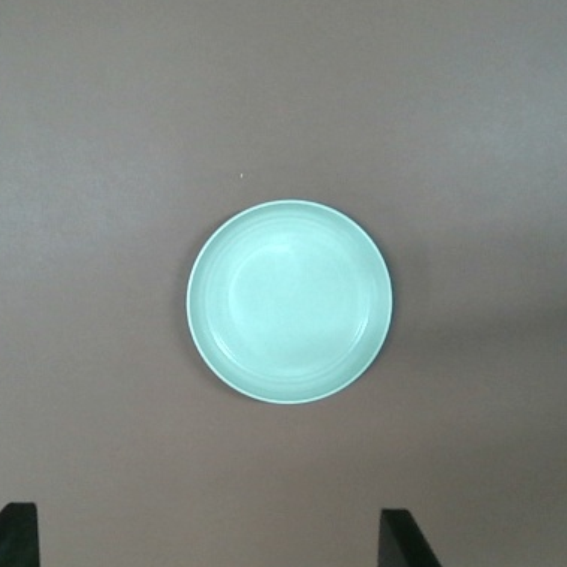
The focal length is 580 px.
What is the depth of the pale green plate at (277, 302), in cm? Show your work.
True size ≈ 18.4 cm
Edges: (187, 302), (391, 302)
Size in pixels = 391 - 187 = 204 px
Distance from the camera = focal length * true size / size in pixels = 580 * 18.4 / 204 = 52.3 cm
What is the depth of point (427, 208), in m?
0.524
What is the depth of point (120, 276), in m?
0.541
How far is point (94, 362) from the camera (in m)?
0.553
